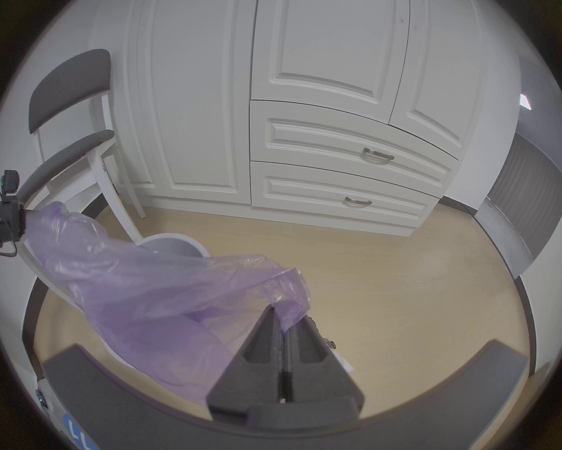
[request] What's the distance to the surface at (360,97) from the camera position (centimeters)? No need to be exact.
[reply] 30
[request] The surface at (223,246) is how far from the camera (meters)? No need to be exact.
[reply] 0.53
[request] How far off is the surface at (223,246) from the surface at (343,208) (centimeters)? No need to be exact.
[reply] 47
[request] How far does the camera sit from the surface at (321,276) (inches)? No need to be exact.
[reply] 19
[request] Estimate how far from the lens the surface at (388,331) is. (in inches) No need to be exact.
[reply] 13
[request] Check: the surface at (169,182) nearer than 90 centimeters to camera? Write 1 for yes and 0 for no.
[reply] 1
